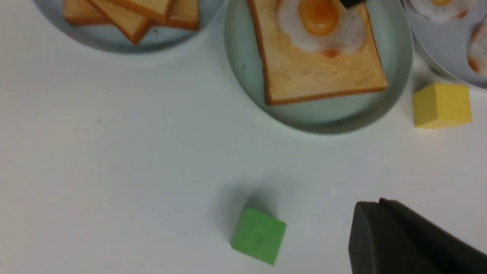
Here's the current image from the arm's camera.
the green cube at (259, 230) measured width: 4 cm
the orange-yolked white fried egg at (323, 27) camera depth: 32 cm
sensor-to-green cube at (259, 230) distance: 27 cm
